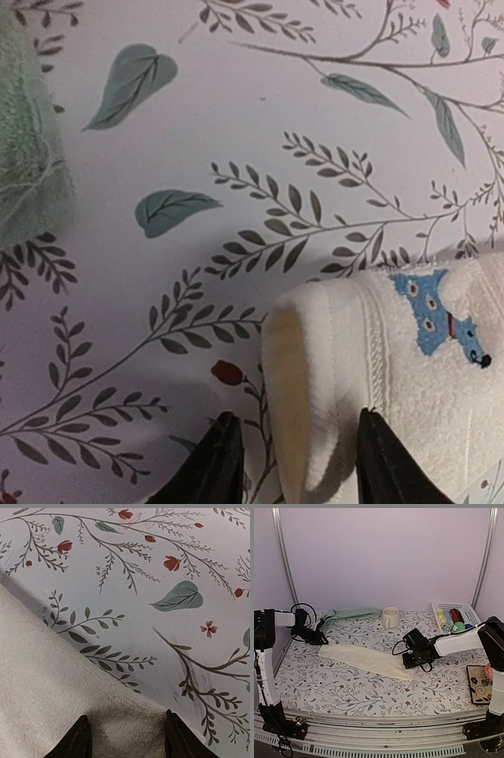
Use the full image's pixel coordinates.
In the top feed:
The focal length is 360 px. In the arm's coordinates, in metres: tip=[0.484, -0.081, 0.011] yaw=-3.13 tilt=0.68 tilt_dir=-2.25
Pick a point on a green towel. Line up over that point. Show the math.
Green towel: at (7, 147)
Spot straight below the gripper: (300, 428)
Error right in the image ~ -0.079 m
Error up in the image ~ 0.075 m
Image right, in the arm's axes = (cos(yaw), sin(yaw)) = (cos(-3.13), sin(-3.13)) = (-1.000, -0.012)
Image up, in the arm's axes = (-sin(yaw), cos(yaw)) = (0.012, -1.000)
Move = error right * image right + error up * image up = -0.079 * (-1.000, -0.012) + 0.075 * (0.012, -1.000) = (0.080, -0.074) m
New position = tip + move = (0.484, -0.081) + (0.080, -0.074) = (0.564, -0.155) m
Distance to move = sqrt(0.080**2 + (-0.074)**2) = 0.109 m
Lined up before moving (within 0.02 m)? 0.109 >= 0.02, so no
